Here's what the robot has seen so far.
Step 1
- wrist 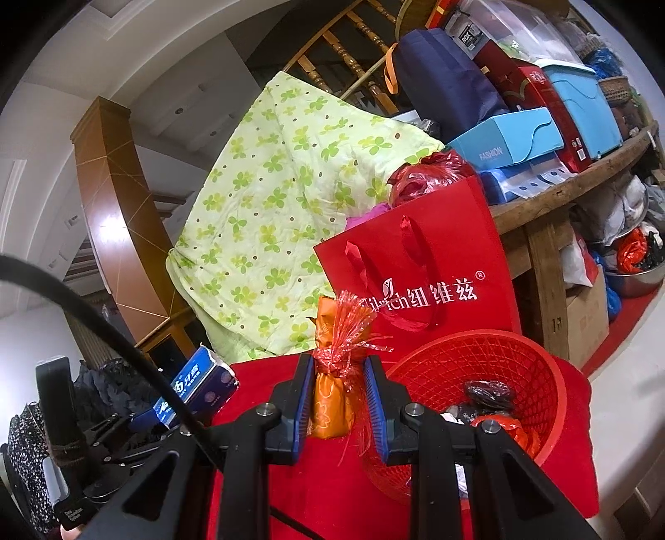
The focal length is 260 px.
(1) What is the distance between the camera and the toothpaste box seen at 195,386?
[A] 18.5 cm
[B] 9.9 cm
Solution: A
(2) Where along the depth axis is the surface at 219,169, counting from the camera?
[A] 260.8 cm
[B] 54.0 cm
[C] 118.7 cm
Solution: C
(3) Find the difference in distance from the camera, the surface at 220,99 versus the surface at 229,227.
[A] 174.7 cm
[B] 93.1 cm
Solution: B
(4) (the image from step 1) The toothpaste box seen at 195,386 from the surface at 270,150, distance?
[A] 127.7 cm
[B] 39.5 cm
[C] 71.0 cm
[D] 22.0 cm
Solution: A
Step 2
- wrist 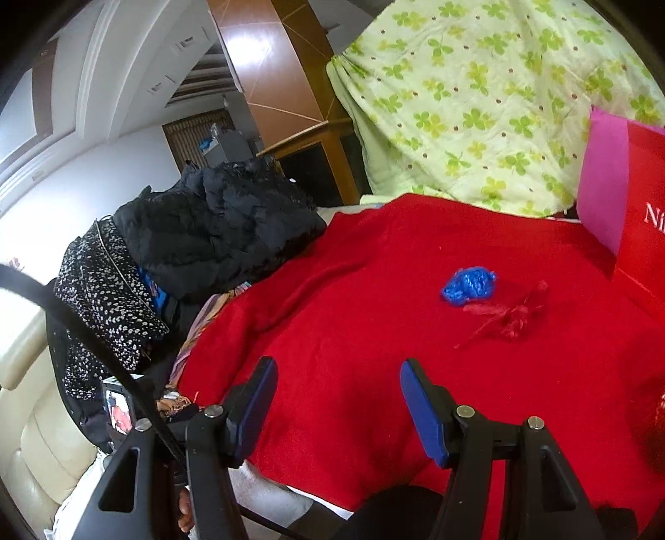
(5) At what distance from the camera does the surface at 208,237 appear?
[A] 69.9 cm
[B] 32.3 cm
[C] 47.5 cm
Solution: A
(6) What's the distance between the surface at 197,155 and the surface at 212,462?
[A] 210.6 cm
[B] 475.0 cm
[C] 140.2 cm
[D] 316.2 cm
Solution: B
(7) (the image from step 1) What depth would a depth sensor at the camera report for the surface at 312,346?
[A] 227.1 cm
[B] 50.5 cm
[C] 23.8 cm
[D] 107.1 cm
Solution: D
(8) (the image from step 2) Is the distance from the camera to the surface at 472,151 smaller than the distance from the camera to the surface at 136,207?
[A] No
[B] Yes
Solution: A
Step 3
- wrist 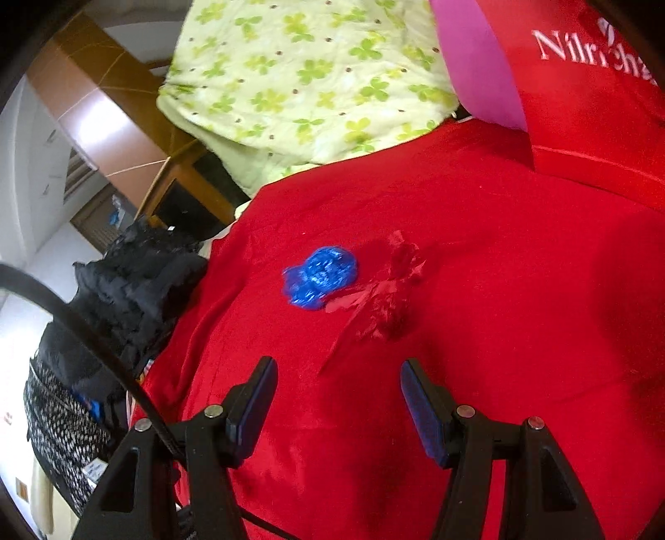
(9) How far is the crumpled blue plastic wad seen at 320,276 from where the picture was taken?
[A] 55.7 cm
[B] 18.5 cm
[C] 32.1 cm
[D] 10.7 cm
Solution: C
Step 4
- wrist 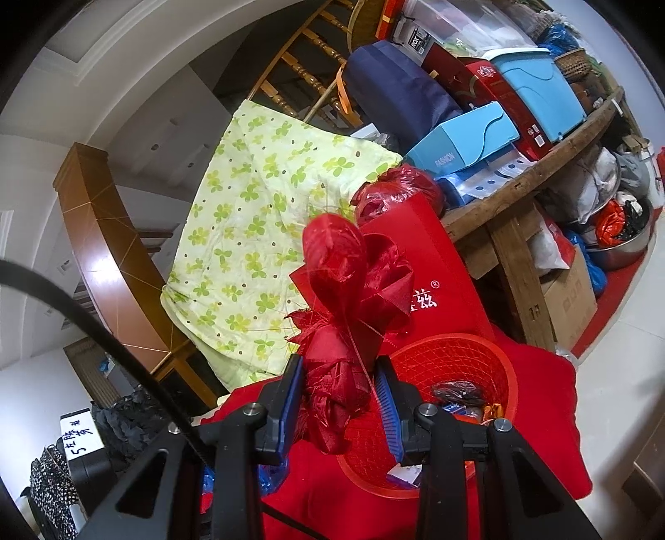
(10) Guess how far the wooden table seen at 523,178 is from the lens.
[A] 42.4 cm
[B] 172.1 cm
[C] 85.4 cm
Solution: A
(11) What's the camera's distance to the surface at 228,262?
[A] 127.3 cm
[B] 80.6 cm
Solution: A
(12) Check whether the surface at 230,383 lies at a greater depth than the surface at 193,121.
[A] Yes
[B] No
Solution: B
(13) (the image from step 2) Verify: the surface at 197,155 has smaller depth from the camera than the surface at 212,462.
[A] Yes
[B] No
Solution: B
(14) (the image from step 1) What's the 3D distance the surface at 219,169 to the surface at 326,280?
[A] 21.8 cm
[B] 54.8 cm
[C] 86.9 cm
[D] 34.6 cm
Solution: C
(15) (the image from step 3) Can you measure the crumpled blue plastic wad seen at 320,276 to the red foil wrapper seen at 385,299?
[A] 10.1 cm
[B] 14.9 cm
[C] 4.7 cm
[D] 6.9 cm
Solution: A
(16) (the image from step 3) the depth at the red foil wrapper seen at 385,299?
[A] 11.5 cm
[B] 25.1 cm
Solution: B
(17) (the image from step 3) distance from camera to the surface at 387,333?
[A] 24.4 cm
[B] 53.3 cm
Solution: A
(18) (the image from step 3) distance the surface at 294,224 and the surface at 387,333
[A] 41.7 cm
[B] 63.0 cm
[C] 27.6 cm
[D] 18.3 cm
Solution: A
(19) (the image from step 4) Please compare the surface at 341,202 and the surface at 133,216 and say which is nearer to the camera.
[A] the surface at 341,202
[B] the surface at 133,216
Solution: A
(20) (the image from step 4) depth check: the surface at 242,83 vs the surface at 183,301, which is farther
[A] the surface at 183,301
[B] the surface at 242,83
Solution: B
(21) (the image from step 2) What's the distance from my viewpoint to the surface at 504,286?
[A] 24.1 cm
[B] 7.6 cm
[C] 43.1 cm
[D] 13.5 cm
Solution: C
